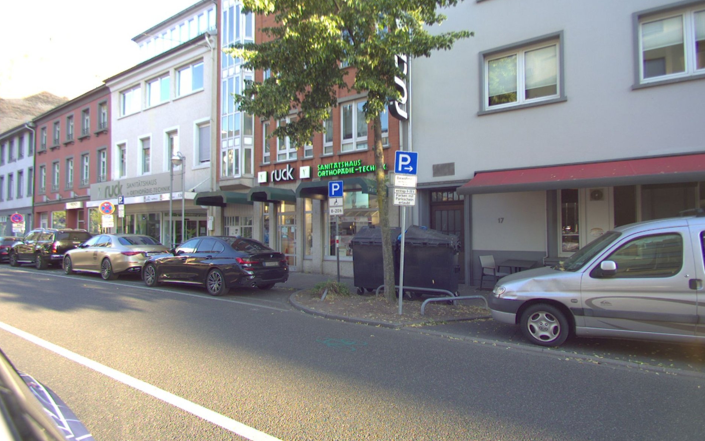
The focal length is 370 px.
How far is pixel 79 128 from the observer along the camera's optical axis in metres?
23.7

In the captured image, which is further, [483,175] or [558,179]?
[483,175]

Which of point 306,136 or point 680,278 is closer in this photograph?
point 680,278

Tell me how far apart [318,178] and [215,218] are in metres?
5.69

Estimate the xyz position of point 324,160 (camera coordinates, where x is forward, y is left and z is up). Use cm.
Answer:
(1289, 96, 201)

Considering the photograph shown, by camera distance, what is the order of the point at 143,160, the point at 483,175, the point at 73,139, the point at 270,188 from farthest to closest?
the point at 73,139, the point at 143,160, the point at 270,188, the point at 483,175

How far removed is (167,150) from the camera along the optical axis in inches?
728

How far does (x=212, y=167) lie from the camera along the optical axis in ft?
53.1

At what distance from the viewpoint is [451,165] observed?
1051 cm

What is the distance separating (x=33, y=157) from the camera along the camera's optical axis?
27.9 metres

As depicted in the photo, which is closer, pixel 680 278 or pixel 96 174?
pixel 680 278

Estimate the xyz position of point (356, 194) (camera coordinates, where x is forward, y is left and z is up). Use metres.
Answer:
(10.01, -0.12, 0.67)

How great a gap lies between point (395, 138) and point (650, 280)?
790 centimetres

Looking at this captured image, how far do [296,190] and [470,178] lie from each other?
622 centimetres

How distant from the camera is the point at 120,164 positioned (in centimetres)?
2113

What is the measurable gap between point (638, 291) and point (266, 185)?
39.9 feet

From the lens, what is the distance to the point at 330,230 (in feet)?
43.5

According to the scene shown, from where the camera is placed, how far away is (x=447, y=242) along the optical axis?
667 centimetres

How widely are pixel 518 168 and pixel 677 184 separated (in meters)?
3.06

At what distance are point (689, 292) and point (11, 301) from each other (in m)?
11.8

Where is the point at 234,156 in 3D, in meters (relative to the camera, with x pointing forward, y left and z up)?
(14.85, 4.76, 2.48)

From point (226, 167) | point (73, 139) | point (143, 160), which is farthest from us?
point (73, 139)

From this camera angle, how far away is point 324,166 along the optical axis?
12.6 m
